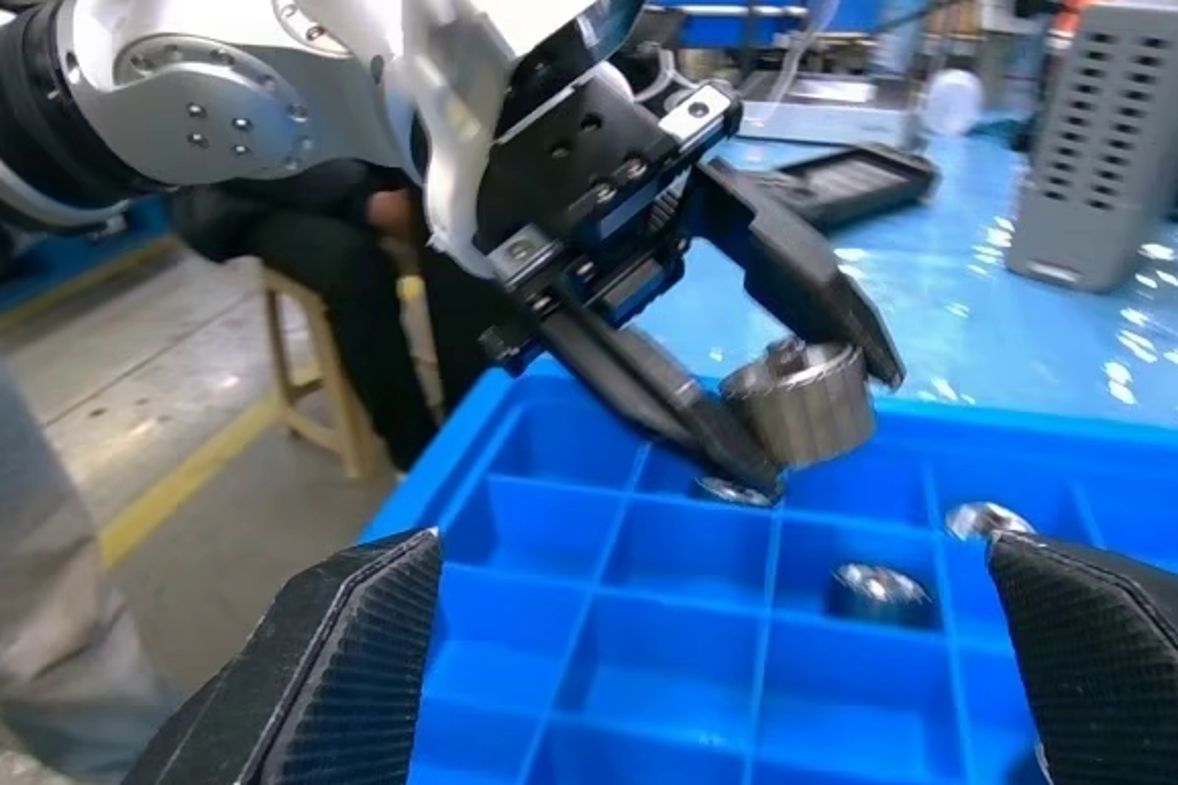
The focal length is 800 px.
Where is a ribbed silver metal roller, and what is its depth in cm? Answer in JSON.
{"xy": [799, 396], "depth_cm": 19.0}
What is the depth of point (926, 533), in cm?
26.2
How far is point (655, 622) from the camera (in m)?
0.241
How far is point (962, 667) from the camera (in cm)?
22.7
